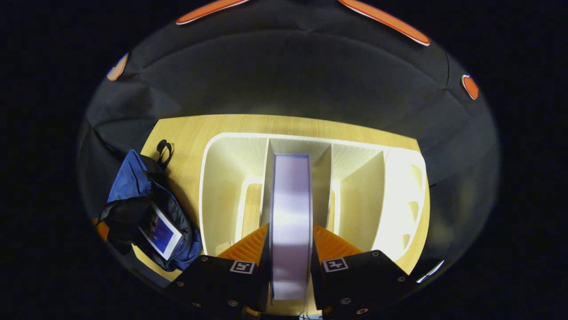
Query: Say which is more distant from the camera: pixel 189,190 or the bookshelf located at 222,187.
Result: Pixel 189,190.
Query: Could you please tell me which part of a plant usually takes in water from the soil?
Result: The roots usually take in water from the soil.
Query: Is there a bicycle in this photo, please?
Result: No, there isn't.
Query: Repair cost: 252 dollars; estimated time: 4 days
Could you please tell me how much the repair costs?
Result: The repair costs 252 dollars.
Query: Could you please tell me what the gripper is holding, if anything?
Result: A flat, pale purple-grey object
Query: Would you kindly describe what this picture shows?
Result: A fisheye view shows a gripper with a flat, pale purple-grey object in front of a white divided shelf unit on a wooden surface, with a blue bag-like item on the left and dark surroundings.
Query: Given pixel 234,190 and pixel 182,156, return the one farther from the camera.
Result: Pixel 182,156.
